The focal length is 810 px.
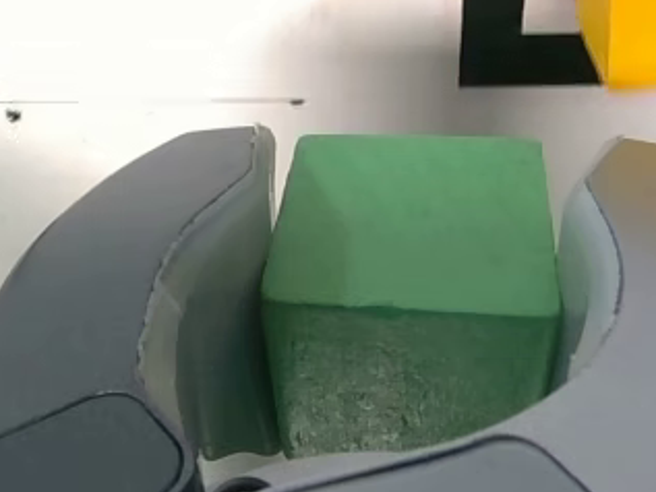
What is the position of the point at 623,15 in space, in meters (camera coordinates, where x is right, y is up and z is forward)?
(0.058, 0.046, 0.161)

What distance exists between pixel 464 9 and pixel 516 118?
4.2 cm

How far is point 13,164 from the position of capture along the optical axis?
0.958ft

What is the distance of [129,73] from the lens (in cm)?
26.5

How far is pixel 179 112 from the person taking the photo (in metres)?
0.273

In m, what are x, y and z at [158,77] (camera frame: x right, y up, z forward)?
(-0.057, 0.057, 0.266)

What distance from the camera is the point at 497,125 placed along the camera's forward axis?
26.8 centimetres

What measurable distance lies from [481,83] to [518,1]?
0.029 meters

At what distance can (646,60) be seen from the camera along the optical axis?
16.7cm

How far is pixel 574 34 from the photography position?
0.810 feet

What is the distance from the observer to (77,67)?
0.265 m

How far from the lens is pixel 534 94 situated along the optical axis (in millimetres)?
260

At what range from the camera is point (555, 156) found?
10.79 inches

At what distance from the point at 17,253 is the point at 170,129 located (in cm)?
9.3

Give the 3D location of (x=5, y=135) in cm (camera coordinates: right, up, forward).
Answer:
(-11.7, 4.0, 28.4)
